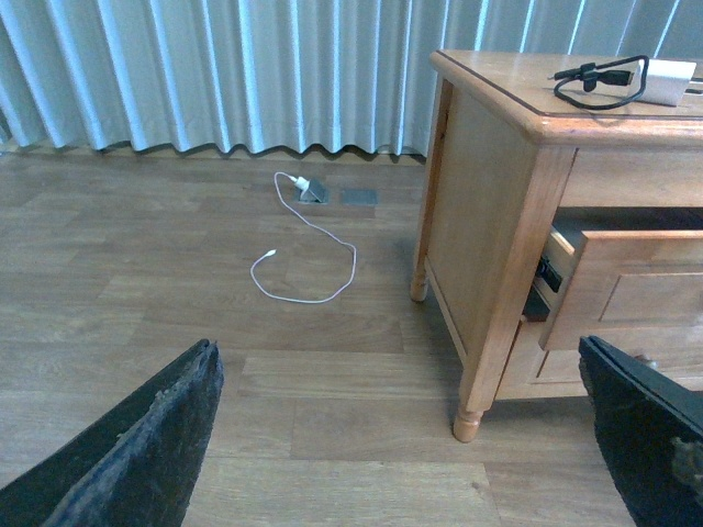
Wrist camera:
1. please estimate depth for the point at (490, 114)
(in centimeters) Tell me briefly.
Somewhere near 53.2 cm.
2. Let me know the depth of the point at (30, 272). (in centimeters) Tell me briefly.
Approximately 108.5 cm.
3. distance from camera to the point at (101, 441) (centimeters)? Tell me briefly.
Roughly 6.7 cm from the viewpoint.
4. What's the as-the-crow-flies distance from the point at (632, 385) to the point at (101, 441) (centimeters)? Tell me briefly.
Close to 9.3 cm.
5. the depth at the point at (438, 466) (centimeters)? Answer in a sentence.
Its depth is about 67.0 cm.
